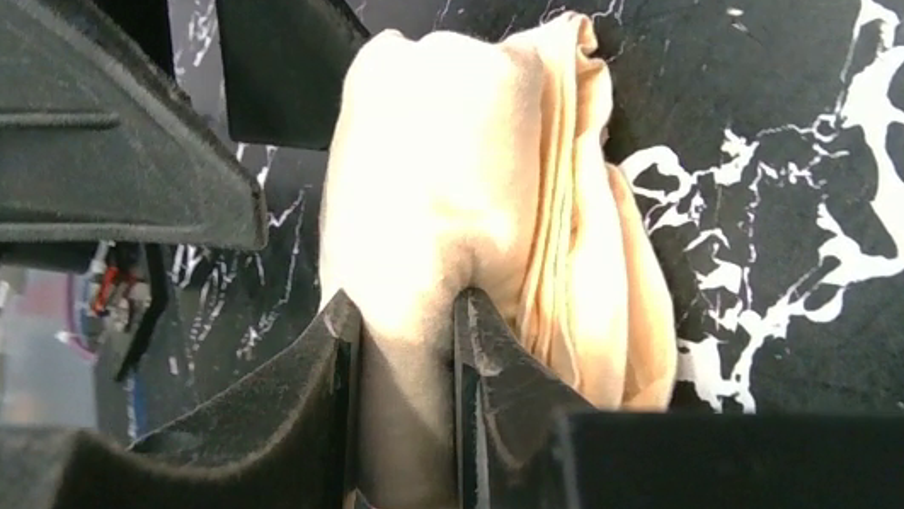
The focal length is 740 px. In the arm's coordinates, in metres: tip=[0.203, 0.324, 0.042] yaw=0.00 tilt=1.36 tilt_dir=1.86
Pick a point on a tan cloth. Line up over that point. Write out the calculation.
Tan cloth: at (477, 196)
Where the gripper would land: (525, 323)
Error right in the picture ≈ 0.023 m (measured parallel to the ground, though from here the point appears left of the landing spot)
Error up in the picture ≈ 0.015 m
Picture right, in the arm's axes = (cos(yaw), sin(yaw)) = (cos(0.00), sin(0.00)) = (1.000, 0.000)
Picture up, in the arm's axes = (-sin(yaw), cos(yaw)) = (0.000, 1.000)
Move = error right × picture right + error up × picture up = 0.023 × (1.000, 0.000) + 0.015 × (0.000, 1.000) = (0.023, 0.015) m
Target = tip + move = (0.203, 0.324) + (0.023, 0.015) = (0.226, 0.339) m
Distance to move = √(0.023² + 0.015²) = 0.027 m
Already lined up (within 0.02 m)? 0.027 ≥ 0.02, so no
